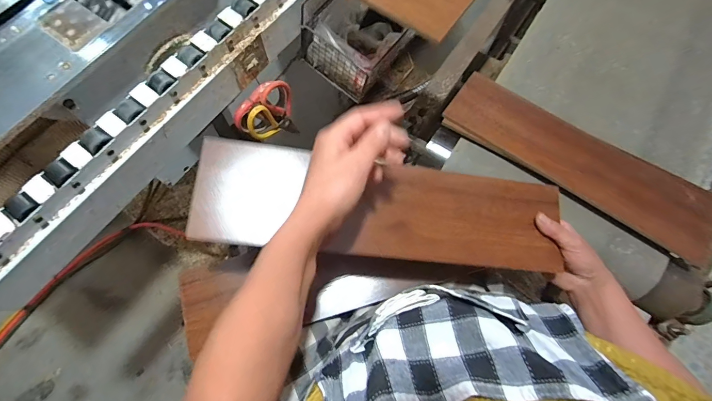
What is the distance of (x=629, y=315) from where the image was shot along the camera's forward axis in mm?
445

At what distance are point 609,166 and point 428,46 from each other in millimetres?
1069

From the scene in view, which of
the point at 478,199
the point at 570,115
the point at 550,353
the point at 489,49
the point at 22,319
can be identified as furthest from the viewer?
the point at 489,49

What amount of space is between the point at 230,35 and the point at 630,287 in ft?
2.49

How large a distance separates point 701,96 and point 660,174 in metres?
0.26

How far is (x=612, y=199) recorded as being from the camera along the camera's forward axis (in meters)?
0.61

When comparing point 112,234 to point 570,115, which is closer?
point 570,115

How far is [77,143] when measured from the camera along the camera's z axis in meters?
0.40

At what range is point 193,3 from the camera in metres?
0.53

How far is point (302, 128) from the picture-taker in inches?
34.82

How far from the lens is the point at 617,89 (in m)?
0.73

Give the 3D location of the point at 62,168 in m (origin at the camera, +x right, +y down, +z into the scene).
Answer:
(-0.324, -0.036, 0.391)

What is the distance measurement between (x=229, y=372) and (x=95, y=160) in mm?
284

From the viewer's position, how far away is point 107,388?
3.946 feet

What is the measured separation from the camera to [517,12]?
142.0cm

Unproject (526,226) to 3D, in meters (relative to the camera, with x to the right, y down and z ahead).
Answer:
(0.227, 0.035, 0.475)

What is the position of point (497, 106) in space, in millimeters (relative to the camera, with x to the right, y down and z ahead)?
(263, -175, 659)

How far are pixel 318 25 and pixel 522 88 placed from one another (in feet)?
1.39

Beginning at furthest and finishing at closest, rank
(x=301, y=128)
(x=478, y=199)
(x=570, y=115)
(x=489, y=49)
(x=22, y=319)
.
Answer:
(x=489, y=49), (x=22, y=319), (x=301, y=128), (x=570, y=115), (x=478, y=199)

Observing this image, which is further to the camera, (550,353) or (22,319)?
(22,319)

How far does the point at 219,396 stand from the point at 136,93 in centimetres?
34.8

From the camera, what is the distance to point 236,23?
1.516 ft

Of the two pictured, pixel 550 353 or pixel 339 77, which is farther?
pixel 339 77
